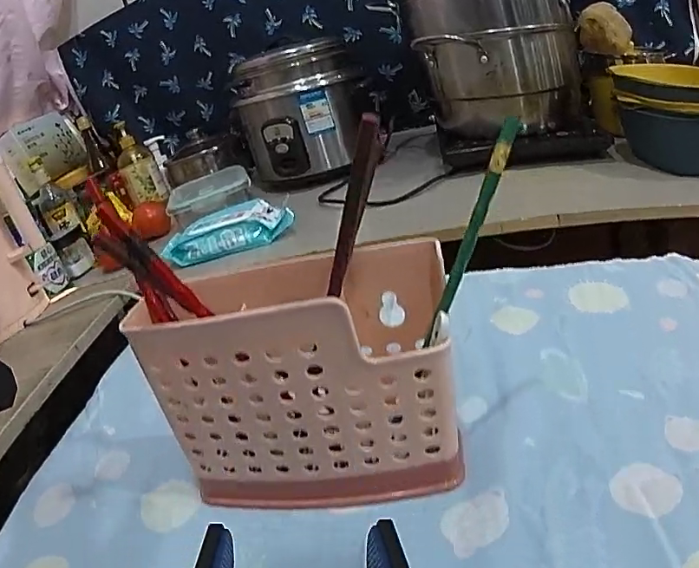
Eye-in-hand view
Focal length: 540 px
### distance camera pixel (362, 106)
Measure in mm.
970 millimetres

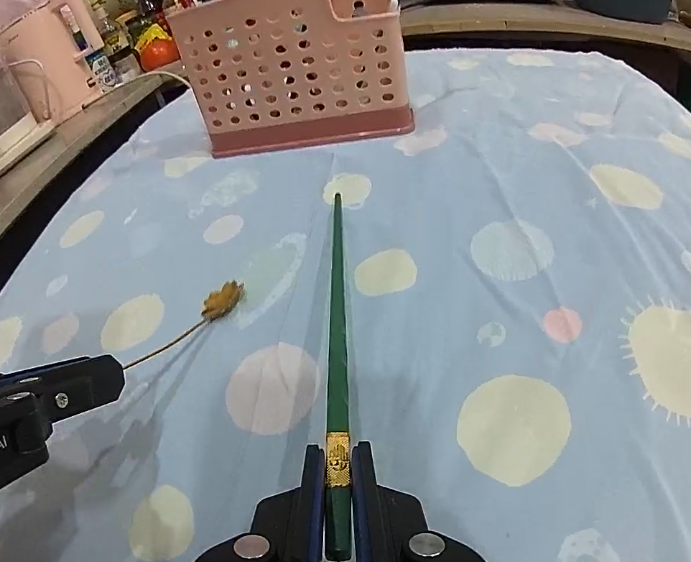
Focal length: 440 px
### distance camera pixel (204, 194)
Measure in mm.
349 millimetres

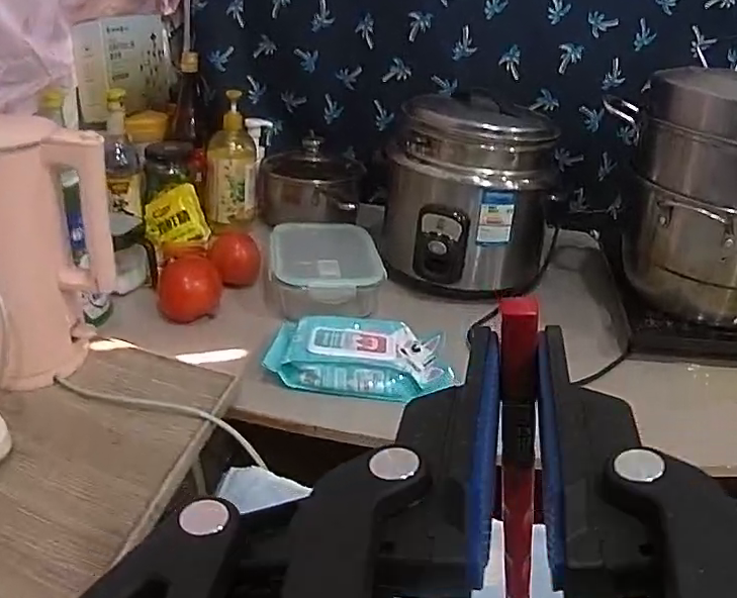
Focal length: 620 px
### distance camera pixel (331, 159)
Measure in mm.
1057 millimetres

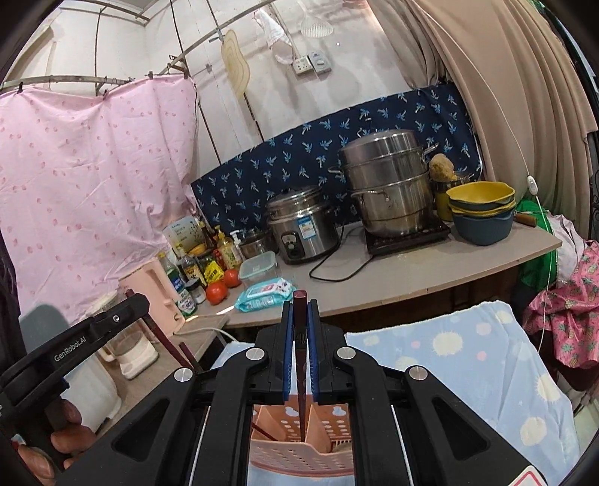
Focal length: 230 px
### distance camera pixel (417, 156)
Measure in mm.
593 millimetres

